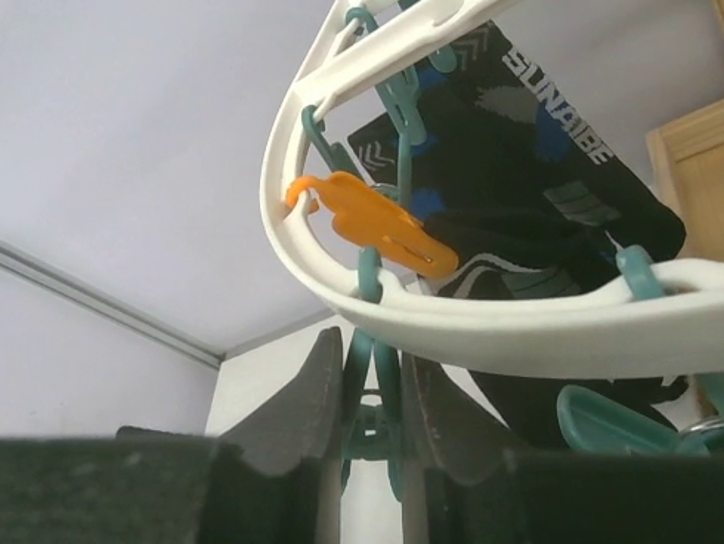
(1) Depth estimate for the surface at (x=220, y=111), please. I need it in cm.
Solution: 65.2 cm
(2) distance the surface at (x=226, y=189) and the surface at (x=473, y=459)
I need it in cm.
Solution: 71.9 cm
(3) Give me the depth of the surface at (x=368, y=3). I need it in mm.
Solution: 248 mm
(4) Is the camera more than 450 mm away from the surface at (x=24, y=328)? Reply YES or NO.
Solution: YES
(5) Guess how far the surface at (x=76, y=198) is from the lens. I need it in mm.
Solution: 796 mm
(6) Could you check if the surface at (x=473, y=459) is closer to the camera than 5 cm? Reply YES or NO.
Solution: NO
